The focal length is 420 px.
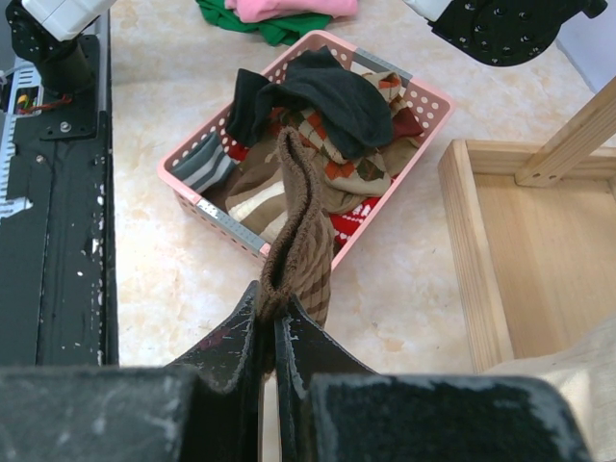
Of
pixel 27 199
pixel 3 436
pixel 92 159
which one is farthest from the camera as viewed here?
pixel 92 159

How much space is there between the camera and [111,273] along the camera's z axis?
1.458 ft

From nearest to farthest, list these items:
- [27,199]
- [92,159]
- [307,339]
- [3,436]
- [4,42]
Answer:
[3,436], [307,339], [27,199], [92,159], [4,42]

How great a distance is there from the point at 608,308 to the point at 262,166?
412 mm

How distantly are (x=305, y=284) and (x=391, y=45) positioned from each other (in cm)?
61.5

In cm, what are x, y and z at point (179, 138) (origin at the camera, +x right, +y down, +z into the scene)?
(-17.0, -12.2, 54.0)

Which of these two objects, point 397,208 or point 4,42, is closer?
point 397,208

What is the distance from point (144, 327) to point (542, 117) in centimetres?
60.2

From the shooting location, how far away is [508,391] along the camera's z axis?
3.4 cm

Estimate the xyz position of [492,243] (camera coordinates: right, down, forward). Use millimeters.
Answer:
(216, 14, 502)

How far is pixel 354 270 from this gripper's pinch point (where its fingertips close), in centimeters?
33.1

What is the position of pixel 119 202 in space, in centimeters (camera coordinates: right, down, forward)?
(-22.6, -3.4, 48.6)

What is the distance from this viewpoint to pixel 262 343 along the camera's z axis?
0.10 metres

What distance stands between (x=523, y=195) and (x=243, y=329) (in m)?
0.53

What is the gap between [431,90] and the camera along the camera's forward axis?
503 mm

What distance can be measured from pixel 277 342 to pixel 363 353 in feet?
1.17

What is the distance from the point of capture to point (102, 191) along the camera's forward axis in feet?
1.61

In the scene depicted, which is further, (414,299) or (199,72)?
(199,72)

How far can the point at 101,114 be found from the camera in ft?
1.79

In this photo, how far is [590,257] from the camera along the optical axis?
0.50m

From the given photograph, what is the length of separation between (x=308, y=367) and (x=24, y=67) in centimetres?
69.1

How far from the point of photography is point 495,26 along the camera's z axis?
25.7cm

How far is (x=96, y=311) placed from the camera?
42.2cm

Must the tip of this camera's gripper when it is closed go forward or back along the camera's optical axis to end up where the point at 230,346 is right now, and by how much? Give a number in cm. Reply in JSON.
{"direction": "back", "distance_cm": 6.1}

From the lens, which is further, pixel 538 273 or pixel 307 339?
pixel 538 273

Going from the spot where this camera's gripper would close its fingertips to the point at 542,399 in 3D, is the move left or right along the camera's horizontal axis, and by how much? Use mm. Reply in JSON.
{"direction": "right", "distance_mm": 31}

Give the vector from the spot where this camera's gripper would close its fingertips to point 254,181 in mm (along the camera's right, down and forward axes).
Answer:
(-43, -73, 281)
